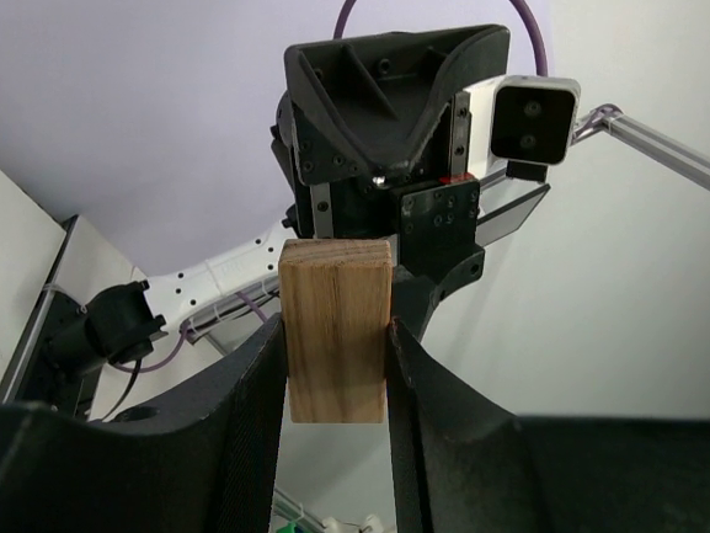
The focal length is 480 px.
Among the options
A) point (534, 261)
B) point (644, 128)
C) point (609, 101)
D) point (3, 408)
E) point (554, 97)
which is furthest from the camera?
point (534, 261)

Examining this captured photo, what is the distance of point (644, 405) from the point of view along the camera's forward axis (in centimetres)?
134.0

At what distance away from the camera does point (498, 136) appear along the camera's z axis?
0.28 m

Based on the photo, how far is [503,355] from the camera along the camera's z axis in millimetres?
1063

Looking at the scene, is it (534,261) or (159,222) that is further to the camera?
(534,261)

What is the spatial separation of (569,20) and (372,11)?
0.30 meters

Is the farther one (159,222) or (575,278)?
(575,278)

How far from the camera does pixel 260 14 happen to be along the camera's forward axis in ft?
2.22

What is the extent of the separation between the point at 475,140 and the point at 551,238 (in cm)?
70.8

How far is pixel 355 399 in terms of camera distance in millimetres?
150

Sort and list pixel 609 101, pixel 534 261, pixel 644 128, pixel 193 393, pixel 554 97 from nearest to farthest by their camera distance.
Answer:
pixel 193 393 → pixel 554 97 → pixel 644 128 → pixel 609 101 → pixel 534 261

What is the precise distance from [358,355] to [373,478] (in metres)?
1.11

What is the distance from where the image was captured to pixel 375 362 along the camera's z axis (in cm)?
14.4

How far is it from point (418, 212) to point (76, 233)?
0.71 m

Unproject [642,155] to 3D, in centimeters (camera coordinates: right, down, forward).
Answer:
(51.8, -19.9, 85.7)

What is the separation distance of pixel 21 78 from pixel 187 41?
22.7cm

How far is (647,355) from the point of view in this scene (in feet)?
3.96

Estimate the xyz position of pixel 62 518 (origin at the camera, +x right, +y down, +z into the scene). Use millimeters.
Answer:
(-26, 23, 43)

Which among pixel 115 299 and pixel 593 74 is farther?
pixel 593 74

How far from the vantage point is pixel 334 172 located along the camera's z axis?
227 millimetres

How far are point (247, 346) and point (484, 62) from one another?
0.17 m

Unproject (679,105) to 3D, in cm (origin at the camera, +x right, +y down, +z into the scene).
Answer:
(58.5, -29.0, 85.5)

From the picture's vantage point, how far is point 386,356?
13.2cm
